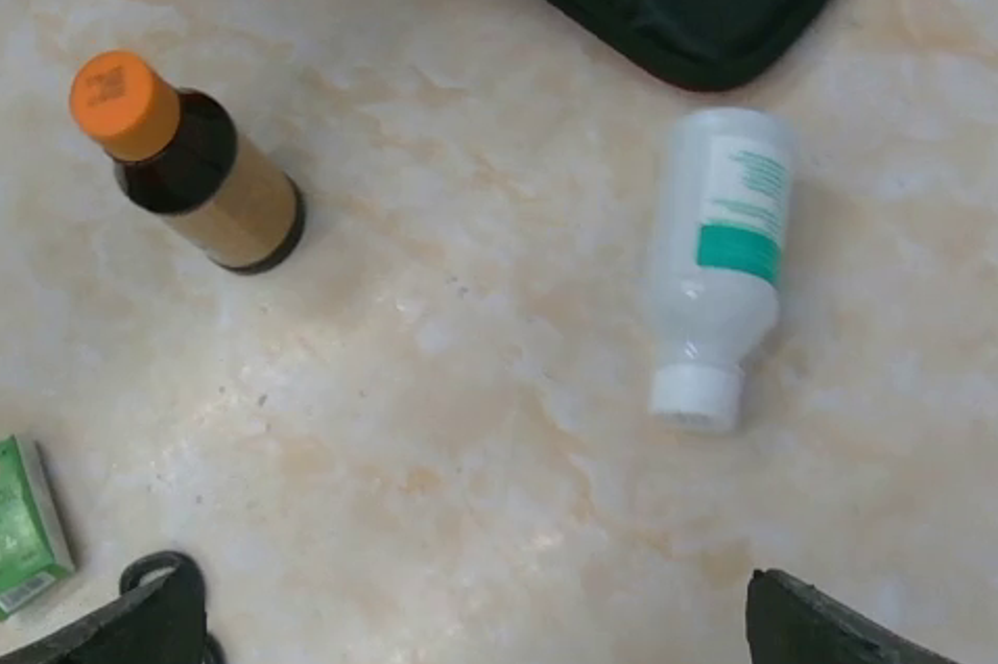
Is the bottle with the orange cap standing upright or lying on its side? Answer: Standing upright
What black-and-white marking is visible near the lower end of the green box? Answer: A barcode
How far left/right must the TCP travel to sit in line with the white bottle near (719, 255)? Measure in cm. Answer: right by 7.3 centimetres
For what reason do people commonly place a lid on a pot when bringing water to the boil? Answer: A lid traps heat and steam, so the water boils sooner.
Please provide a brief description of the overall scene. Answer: Two bottles, one dark with an orange cap and one white with a green-and-white label, rest on a pale, mottled surface. Part of a green box and a dark looped object appear at the lower left, and the corner of a dark item is visible at the top. The tips of the gripper show along the bottom edge.
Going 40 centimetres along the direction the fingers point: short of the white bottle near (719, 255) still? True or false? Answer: false
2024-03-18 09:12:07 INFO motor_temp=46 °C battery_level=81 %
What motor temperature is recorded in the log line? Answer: 46 °C
